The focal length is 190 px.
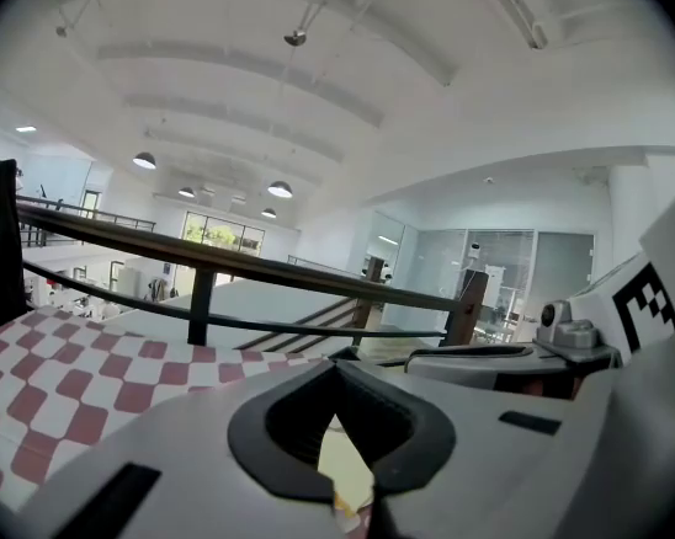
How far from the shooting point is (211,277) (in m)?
0.50

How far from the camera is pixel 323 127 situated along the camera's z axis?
122.26 inches

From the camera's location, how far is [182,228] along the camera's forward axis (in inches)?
200.02

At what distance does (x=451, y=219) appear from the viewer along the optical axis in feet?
10.42

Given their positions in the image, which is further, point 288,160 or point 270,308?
point 288,160

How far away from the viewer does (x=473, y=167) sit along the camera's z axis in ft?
4.22

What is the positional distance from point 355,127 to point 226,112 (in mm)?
2721

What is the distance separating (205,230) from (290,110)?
4649mm

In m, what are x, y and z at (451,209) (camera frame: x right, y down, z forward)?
(2.139, -1.126, 3.101)

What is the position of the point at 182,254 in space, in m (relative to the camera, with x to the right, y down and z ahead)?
(-0.450, -0.046, 0.447)

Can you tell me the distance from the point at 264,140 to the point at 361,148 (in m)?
2.24

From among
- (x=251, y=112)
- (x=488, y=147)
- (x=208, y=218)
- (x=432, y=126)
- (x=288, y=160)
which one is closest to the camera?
(x=488, y=147)

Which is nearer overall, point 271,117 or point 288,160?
point 271,117

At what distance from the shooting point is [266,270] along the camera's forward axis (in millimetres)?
560

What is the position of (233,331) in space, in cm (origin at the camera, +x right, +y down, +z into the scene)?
(-102.4, 61.4, 163.1)

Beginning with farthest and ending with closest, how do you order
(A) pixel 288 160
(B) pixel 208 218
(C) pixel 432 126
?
1. (B) pixel 208 218
2. (A) pixel 288 160
3. (C) pixel 432 126

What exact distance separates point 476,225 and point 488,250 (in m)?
0.48

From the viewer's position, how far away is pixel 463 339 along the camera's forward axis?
1.13m

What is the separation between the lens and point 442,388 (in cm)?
6.4

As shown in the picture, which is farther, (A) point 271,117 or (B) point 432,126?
(A) point 271,117

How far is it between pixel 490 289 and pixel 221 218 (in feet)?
23.82

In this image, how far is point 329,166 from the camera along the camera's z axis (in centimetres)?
421.0

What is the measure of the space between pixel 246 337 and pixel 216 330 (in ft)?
1.04
